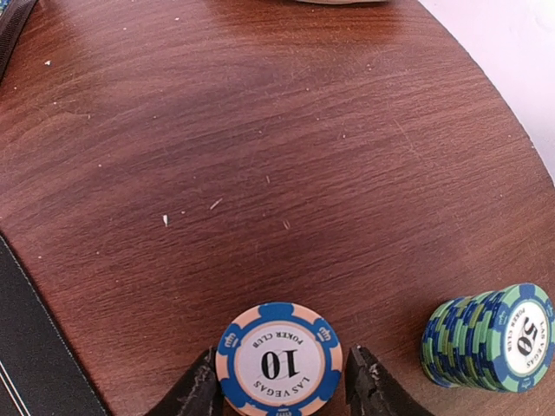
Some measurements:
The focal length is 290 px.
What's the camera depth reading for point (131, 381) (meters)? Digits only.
0.096
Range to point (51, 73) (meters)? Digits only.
0.151
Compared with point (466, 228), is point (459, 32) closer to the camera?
No.
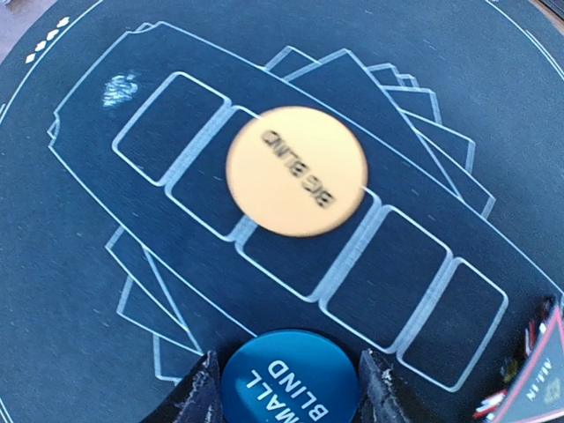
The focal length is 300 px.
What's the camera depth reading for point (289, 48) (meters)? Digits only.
0.121
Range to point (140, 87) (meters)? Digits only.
0.118
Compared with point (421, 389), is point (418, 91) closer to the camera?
No.
